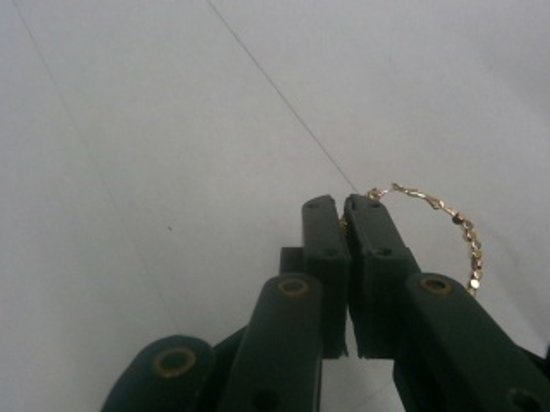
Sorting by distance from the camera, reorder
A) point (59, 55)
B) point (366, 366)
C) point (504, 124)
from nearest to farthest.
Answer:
point (366, 366), point (504, 124), point (59, 55)

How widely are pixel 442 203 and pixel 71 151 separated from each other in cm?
17.3

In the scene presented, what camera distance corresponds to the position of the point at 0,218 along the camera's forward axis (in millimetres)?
183

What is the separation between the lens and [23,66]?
8.30 inches

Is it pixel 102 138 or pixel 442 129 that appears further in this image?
pixel 102 138

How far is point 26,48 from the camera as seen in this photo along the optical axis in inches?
8.45

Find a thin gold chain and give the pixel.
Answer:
[468, 234]

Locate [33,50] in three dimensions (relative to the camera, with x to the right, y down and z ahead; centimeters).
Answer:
(-13.0, -8.5, 21.3)

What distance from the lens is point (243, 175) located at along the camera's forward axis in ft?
0.553

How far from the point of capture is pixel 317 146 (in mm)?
167

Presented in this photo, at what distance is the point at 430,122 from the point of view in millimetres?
162

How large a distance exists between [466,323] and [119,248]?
14.7 centimetres

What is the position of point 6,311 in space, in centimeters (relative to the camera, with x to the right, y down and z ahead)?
(-11.3, 4.5, 16.8)

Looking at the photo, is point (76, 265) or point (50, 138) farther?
point (50, 138)

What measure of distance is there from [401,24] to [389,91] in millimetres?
40

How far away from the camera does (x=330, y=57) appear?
181 mm

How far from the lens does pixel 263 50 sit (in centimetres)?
18.9

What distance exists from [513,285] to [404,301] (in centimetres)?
9.5
